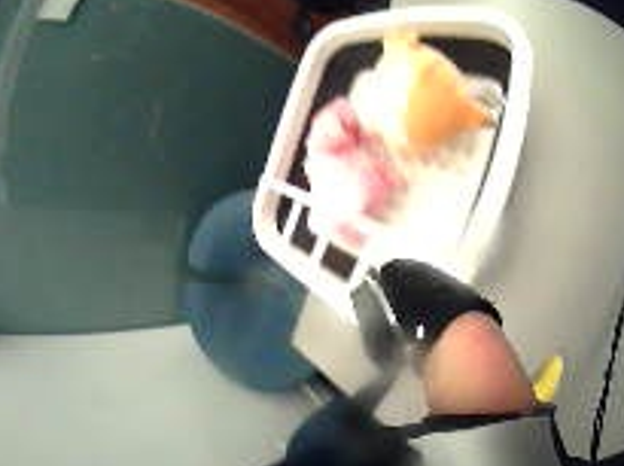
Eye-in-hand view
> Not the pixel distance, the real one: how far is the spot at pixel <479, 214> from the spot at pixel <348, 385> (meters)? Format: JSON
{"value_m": 0.373}
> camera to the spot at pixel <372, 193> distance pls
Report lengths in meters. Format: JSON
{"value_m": 0.278}
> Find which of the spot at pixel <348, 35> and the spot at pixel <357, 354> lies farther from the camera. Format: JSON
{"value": "spot at pixel <357, 354>"}
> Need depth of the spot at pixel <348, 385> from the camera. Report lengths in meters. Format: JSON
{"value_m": 0.388}
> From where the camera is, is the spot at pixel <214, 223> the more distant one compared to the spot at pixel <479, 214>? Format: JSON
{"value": true}
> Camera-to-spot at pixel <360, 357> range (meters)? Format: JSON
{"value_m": 0.378}
